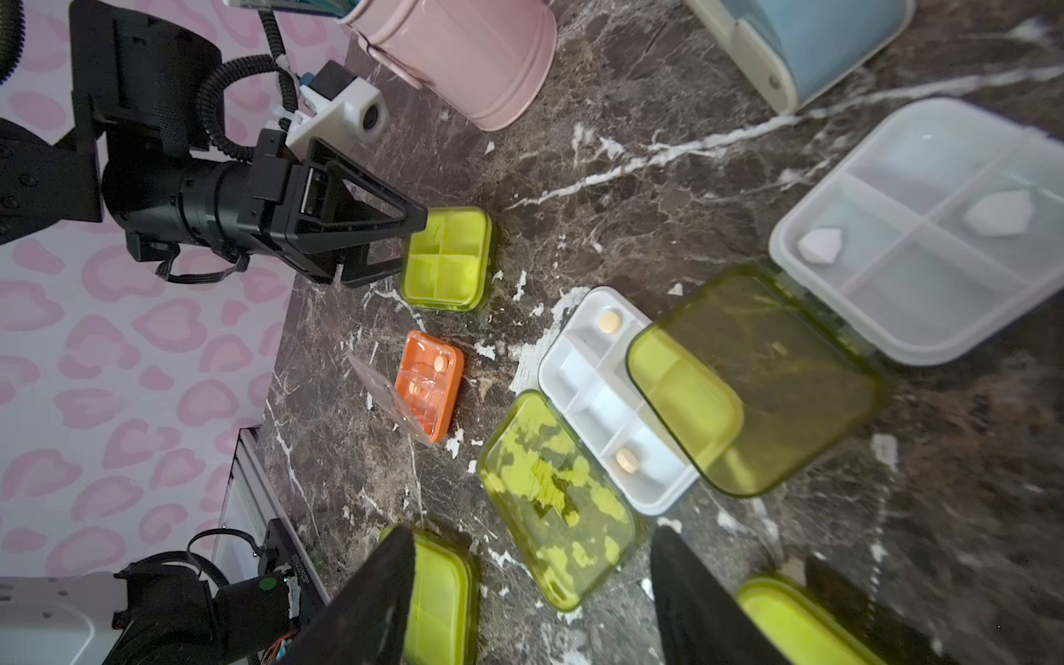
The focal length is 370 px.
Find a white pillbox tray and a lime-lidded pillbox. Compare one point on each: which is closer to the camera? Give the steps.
White pillbox tray: pixel (585, 382), depth: about 19.2 cm
Lime-lidded pillbox: pixel (449, 250), depth: about 27.5 cm
Depths: 19.2 < 27.5
Closer: white pillbox tray
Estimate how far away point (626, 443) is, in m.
0.173
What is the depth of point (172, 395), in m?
0.537
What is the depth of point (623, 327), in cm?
18.1
